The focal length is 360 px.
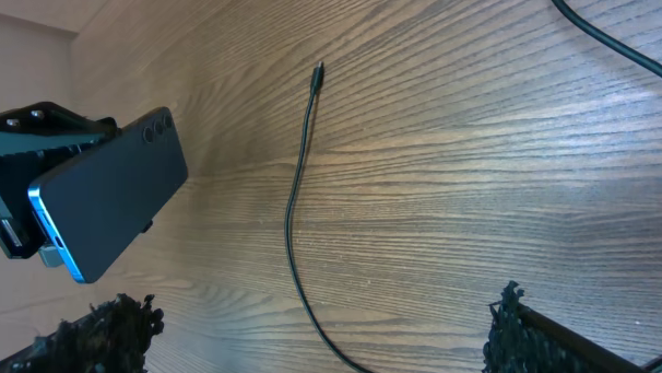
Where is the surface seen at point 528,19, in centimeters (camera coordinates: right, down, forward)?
(13.8, -11.7, 24.8)

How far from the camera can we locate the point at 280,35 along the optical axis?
398 mm

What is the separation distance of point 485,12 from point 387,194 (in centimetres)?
16.3

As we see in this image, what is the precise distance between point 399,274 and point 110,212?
0.238 m

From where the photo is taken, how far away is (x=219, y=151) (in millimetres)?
483

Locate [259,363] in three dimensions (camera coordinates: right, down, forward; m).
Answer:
(-0.093, 0.230, 0.457)

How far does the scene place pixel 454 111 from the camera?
28.4 cm

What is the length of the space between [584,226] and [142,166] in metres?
0.325

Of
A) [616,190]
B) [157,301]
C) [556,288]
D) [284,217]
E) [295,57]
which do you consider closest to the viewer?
[616,190]

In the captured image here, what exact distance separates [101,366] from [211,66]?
0.469 metres

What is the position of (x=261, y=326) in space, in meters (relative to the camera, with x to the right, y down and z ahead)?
(-0.089, 0.179, 0.451)

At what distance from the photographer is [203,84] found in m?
0.495

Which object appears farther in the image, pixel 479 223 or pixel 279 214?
pixel 279 214

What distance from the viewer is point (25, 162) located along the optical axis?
0.845ft

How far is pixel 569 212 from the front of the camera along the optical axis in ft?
0.791

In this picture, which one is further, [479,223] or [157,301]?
[157,301]

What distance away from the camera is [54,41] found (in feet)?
2.674

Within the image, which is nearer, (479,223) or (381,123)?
(479,223)

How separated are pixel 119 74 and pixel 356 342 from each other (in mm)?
654

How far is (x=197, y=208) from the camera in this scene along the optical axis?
526 millimetres

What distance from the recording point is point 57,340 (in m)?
0.065

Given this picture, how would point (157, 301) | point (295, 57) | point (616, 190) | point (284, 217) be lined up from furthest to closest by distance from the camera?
point (157, 301)
point (284, 217)
point (295, 57)
point (616, 190)

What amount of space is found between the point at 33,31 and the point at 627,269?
42.80 inches
